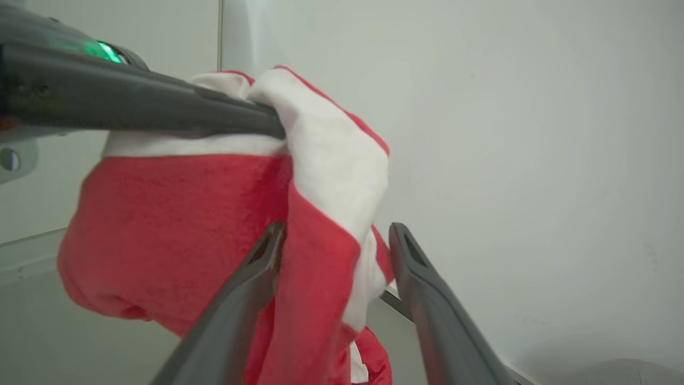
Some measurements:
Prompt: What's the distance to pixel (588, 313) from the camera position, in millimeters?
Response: About 455 mm

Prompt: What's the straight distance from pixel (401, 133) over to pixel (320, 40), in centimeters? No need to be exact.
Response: About 34 cm

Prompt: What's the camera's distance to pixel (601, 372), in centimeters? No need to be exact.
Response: About 46 cm

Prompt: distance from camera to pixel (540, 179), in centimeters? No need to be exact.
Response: About 45 cm

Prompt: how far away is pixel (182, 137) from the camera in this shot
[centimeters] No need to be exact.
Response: About 8 cm

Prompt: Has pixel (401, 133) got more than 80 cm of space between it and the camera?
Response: No

